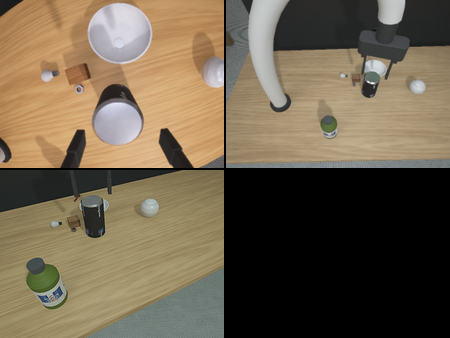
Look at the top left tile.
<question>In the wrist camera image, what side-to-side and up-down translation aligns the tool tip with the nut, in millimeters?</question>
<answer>Shift 79 mm to the left and 23 mm up.</answer>
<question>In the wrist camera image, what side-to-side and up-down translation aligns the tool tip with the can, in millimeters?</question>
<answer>Shift 6 mm to the left and 17 mm up.</answer>
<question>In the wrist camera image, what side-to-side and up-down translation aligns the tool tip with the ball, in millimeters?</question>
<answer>Shift 181 mm to the right and 72 mm up.</answer>
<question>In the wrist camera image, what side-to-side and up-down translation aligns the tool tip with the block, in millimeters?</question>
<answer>Shift 74 mm to the left and 60 mm up.</answer>
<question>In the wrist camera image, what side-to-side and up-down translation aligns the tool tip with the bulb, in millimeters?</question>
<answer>Shift 138 mm to the left and 60 mm up.</answer>
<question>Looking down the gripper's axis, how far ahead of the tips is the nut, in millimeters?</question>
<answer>About 134 mm along the axis.</answer>
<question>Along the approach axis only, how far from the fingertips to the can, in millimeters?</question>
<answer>Close to 20 mm.</answer>
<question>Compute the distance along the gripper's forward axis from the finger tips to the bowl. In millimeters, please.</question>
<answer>Approximately 139 mm.</answer>
